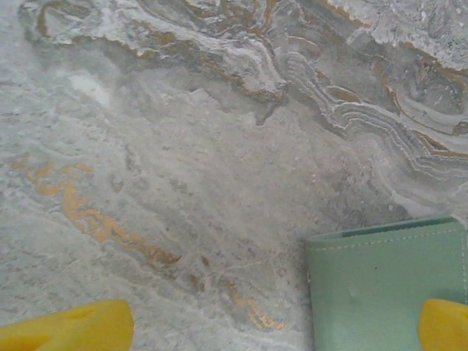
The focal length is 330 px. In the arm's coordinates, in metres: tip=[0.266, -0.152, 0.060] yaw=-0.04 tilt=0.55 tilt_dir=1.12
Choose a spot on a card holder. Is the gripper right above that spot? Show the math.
Card holder: pixel (386, 304)
Where the gripper would land: (248, 283)
Error right in the image ≈ 0.055 m
Error up in the image ≈ -0.008 m
Image right, in the arm's axes = (cos(yaw), sin(yaw)) = (cos(-0.04), sin(-0.04)) = (0.999, -0.040)
Image up, in the arm's axes = (-sin(yaw), cos(yaw)) = (0.040, 0.999)
Move = error right × image right + error up × image up = 0.055 × (0.999, -0.040) + (-0.008) × (0.040, 0.999) = (0.055, -0.010) m
Goal = tip + move = (0.266, -0.152) + (0.055, -0.010) = (0.321, -0.162) m
Length of the move = √(0.055² + (-0.010)²) = 0.056 m
Lined up (within 0.02 m)? 0.056 ≥ 0.02, so no
